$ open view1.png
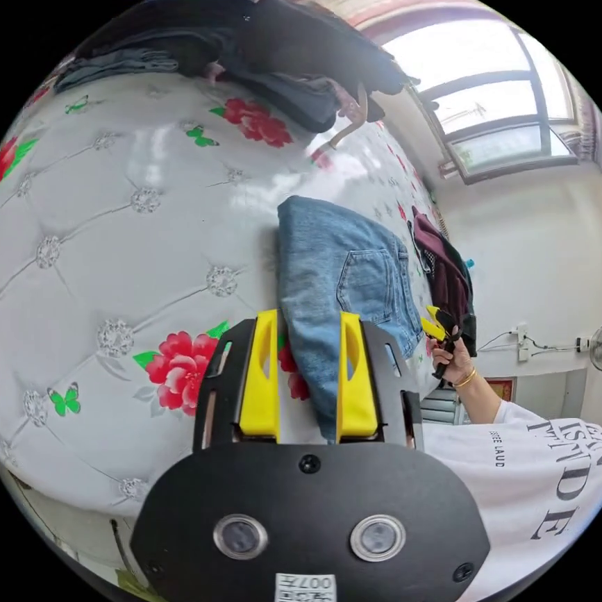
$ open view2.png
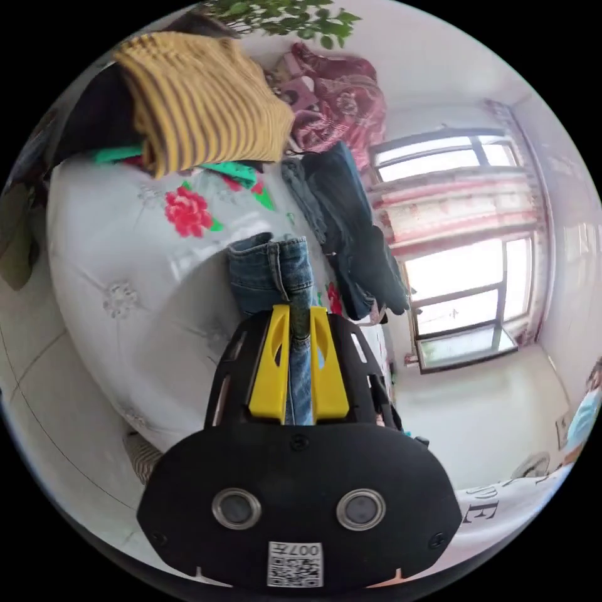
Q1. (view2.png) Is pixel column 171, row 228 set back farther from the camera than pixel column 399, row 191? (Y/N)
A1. N.

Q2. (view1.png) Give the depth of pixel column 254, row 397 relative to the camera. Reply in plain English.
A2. That's 70 millimetres.

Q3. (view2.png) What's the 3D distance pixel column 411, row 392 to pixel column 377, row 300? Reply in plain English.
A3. My estimate is 2549 millimetres.

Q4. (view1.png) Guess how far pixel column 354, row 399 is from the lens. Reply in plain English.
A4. The camera is 68 millimetres from pixel column 354, row 399.

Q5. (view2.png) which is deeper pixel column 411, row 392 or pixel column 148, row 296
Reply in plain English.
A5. My answer is pixel column 411, row 392.

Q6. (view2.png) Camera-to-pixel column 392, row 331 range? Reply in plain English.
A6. 2380 millimetres, roughly.

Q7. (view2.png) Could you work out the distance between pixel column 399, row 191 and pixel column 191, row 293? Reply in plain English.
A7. roughly 2152 millimetres

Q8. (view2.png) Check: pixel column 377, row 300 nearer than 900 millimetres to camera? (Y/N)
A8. Y.

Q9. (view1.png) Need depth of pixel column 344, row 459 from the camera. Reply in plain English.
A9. Somewhere near 44 millimetres.

